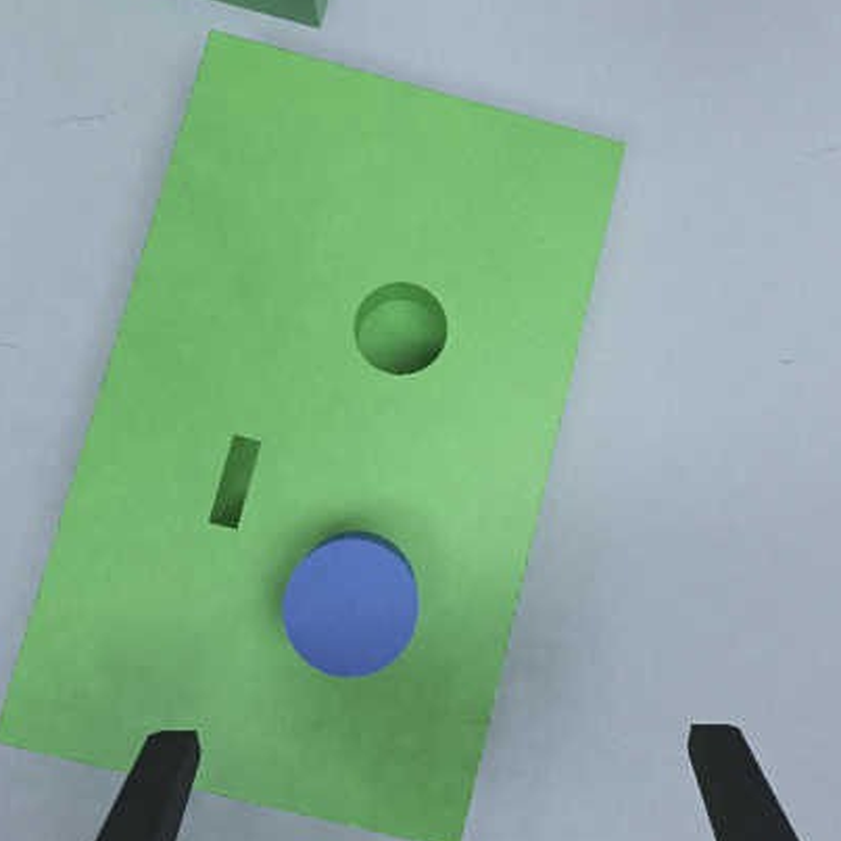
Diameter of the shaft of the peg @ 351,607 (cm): 2.4 centimeters
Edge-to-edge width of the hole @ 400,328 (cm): 1.9 centimeters
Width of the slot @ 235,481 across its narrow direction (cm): 0.6 centimeters
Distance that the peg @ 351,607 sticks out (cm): 1.4 centimeters
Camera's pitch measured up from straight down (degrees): 3 degrees
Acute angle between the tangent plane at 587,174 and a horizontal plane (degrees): 0 degrees
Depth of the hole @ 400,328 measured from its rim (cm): 1.9 centimeters
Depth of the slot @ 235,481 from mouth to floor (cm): 1.1 centimeters
